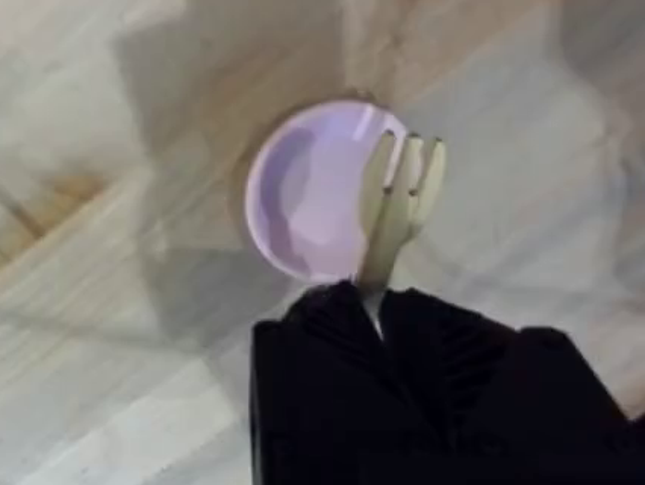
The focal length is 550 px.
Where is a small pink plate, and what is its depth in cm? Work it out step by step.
Location: (305, 194)
Edges: (284, 272), (347, 100)
Size in the image = sqrt((347 - 284)^2 + (272 - 100)^2) = 183 px
Physical size: about 7.8 cm
Depth = focal length * physical size / size in the image = 550 * 7.8 / 183 = 23.4 cm
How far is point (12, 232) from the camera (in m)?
0.228
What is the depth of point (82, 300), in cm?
24.7
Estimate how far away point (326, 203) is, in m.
0.244
